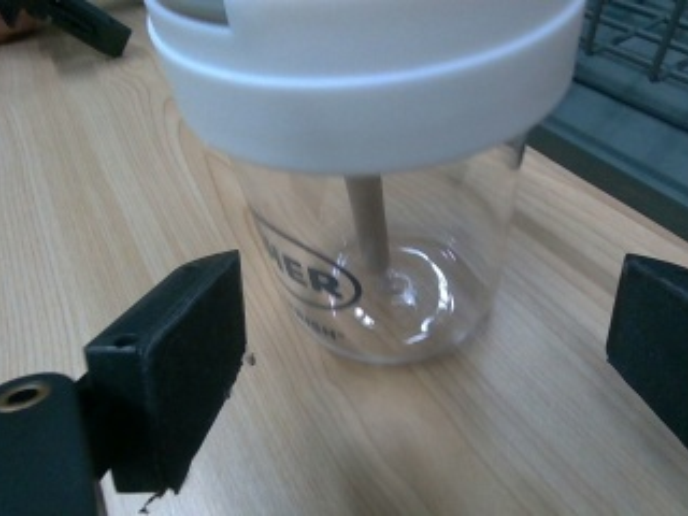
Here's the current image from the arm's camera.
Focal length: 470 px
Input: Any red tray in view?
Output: no
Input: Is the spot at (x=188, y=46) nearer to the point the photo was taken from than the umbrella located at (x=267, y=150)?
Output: not in view
